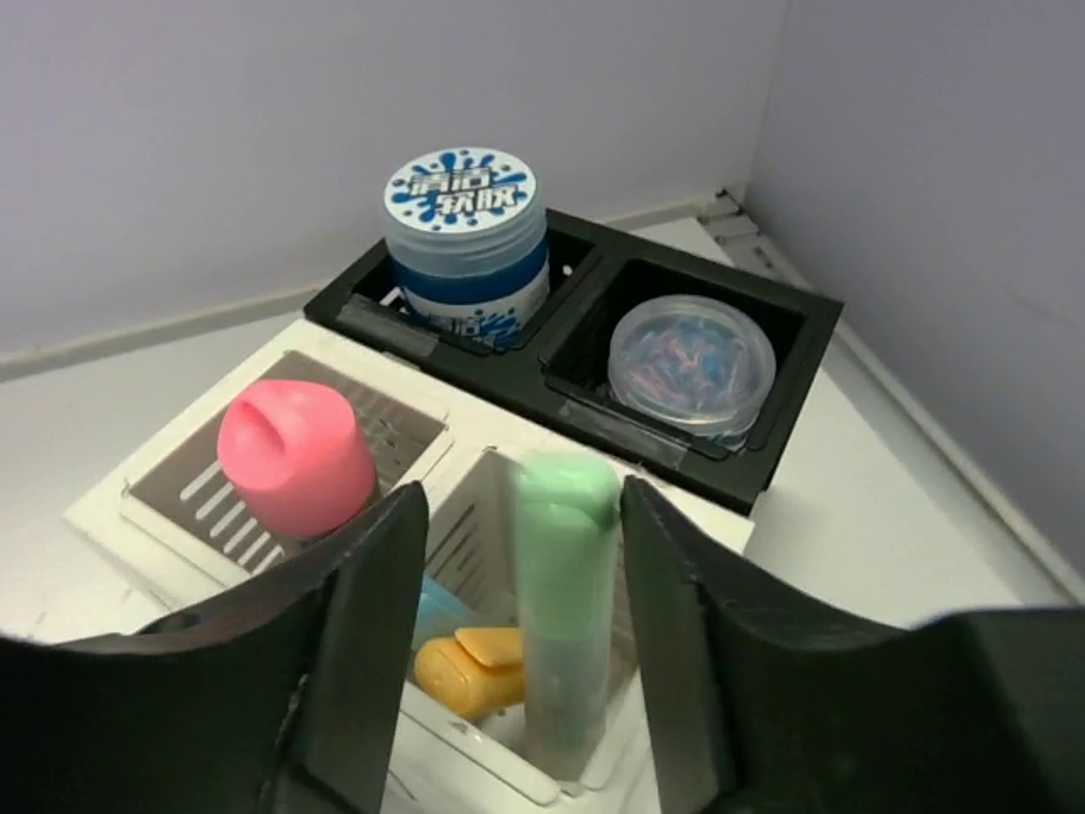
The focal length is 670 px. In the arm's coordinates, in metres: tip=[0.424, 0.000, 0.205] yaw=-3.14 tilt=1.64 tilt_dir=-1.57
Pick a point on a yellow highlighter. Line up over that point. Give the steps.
Yellow highlighter: pixel (472, 669)
Where the gripper would land: (522, 498)
Error right in the image ≈ -0.017 m
Error up in the image ≈ -0.016 m
Image right, in the arm's axes = (cos(yaw), sin(yaw)) = (cos(-3.14), sin(-3.14)) = (-1.000, -0.002)
Image up, in the arm's axes = (-sin(yaw), cos(yaw)) = (0.002, -1.000)
Move = error right × image right + error up × image up = -0.017 × (-1.000, -0.002) + (-0.016) × (0.002, -1.000) = (0.017, 0.016) m
Goal = tip + move = (0.424, 0.000) + (0.017, 0.016) = (0.441, 0.016) m
Length of the move = √(0.017² + 0.016²) = 0.023 m
Lined up before moving (within 0.02 m)? 0.023 ≥ 0.02, so no
